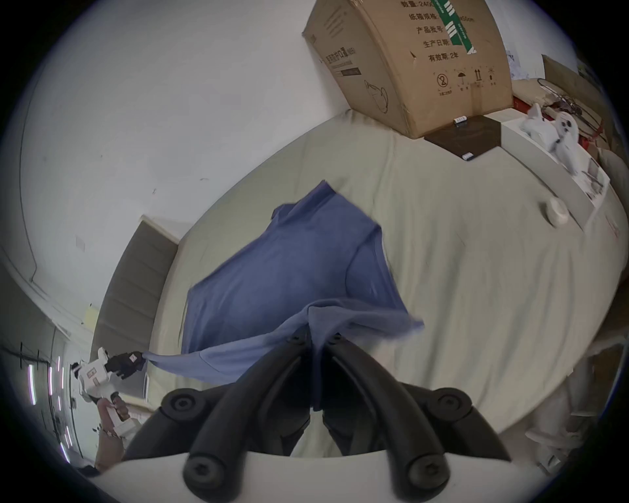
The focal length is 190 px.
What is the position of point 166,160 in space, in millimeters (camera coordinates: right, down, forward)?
(-884, -543, 793)

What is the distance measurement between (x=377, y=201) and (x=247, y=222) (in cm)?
44.4

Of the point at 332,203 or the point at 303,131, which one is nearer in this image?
the point at 332,203

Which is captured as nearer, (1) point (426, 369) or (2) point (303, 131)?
(1) point (426, 369)

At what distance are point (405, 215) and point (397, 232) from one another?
3.9cm

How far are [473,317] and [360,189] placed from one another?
0.332m

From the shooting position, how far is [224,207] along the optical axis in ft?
2.888

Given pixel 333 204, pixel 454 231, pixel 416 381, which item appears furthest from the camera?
pixel 333 204

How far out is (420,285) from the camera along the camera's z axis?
23.2 centimetres

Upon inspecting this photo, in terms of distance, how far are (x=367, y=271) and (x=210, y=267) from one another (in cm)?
55.5

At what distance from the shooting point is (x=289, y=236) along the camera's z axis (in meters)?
0.428

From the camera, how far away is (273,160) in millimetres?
856

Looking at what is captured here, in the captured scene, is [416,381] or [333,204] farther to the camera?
[333,204]

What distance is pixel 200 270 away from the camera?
2.129 ft

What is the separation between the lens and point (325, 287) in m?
0.311

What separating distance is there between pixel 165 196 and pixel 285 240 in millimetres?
1128

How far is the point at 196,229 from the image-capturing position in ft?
3.410

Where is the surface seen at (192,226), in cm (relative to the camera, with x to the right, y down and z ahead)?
(-90.2, -18.5, 117.6)

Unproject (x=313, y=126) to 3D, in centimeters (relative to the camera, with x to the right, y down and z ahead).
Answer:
(-0.4, -67.7, 86.0)

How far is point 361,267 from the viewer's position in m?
0.297

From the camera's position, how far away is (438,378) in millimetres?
157

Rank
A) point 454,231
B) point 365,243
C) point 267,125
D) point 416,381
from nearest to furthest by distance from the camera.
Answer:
1. point 416,381
2. point 454,231
3. point 365,243
4. point 267,125

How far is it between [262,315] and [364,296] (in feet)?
0.674
